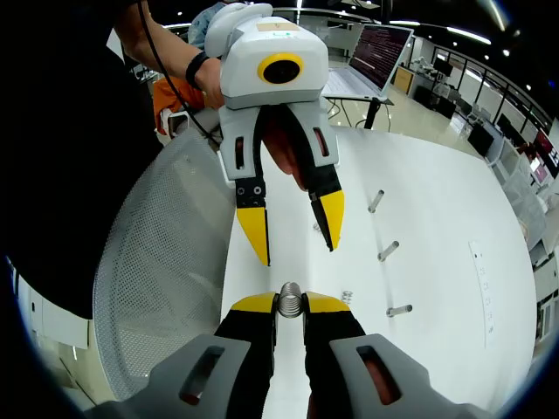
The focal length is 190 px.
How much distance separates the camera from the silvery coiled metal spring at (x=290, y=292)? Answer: I'd estimate 0.117 m.
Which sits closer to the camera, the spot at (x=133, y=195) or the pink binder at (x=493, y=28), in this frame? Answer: I don't see any pink binder in this image.
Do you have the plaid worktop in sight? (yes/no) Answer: no
